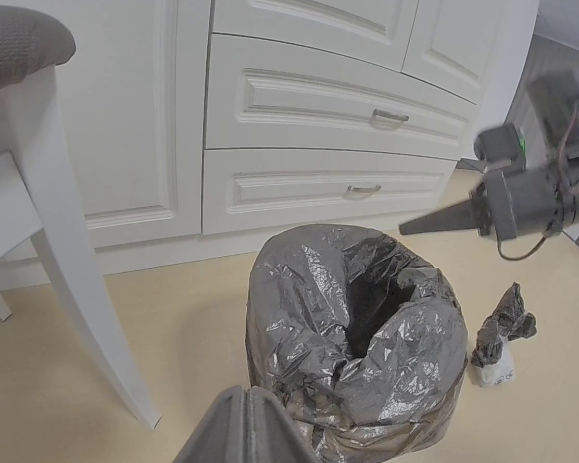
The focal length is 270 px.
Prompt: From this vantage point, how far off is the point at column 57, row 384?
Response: 28.0 centimeters.

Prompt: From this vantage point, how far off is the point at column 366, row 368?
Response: 16.9 centimeters.

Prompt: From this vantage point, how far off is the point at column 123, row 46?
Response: 27.9 centimeters.

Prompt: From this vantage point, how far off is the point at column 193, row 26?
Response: 31.0 centimeters.

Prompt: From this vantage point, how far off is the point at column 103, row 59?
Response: 27.5 centimeters.

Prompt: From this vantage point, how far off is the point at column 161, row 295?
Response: 47.7 centimeters.

